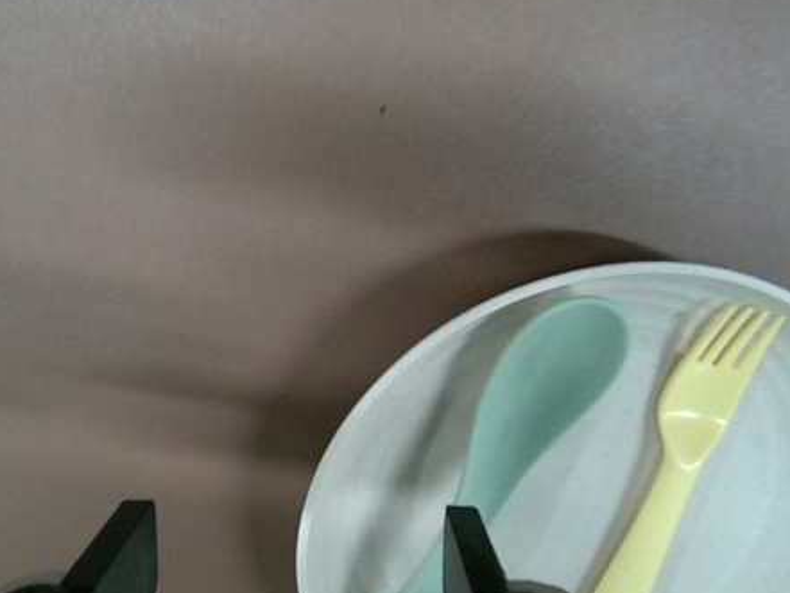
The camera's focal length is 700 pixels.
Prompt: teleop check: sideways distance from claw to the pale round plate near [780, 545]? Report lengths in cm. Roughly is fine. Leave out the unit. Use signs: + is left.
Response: -17

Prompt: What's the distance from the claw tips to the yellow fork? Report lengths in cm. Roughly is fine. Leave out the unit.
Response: 15

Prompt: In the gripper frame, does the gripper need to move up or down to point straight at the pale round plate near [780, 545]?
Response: down

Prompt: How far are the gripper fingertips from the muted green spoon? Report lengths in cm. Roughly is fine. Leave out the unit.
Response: 10

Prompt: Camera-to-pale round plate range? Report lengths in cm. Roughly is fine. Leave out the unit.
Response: 26

